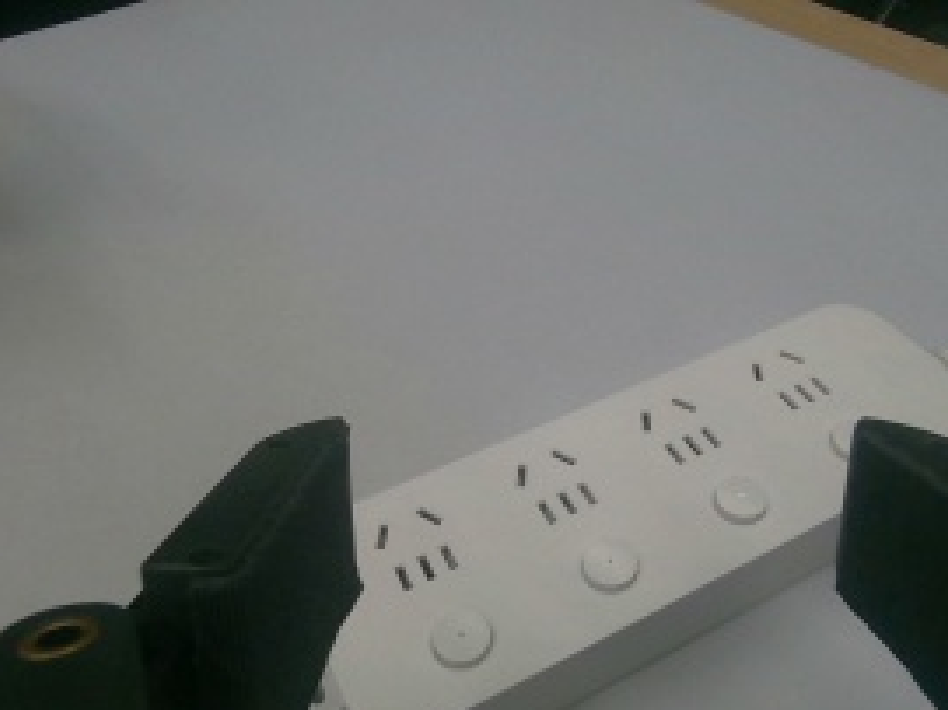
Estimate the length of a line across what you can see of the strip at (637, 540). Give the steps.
True size ~ 7.1 cm
Endpoints: (569, 414), (688, 635)
Apparent size = sqrt((688 - 569)**2 + (635 - 414)**2) = 251 px
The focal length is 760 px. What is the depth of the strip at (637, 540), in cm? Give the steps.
Depth = focal length * true size / apparent size = 760 * 7.1 / 251 = 21.5 cm
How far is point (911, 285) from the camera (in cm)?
31.2
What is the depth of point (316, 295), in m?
0.32
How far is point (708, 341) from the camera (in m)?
0.29
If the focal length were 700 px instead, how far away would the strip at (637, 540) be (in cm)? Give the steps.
Depth = focal length * true size / apparent size = 700 * 7.1 / 251 = 19.8 cm
